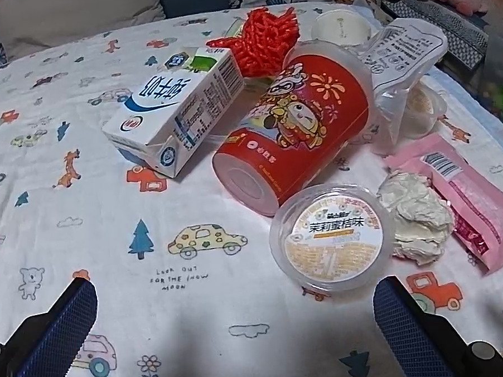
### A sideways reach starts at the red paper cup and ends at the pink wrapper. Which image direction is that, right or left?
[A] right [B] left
A

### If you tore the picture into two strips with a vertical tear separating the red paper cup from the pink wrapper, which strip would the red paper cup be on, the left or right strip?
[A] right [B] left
B

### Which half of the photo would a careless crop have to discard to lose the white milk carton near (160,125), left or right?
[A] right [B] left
B

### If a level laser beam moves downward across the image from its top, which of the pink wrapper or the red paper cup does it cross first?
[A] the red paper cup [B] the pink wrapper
A

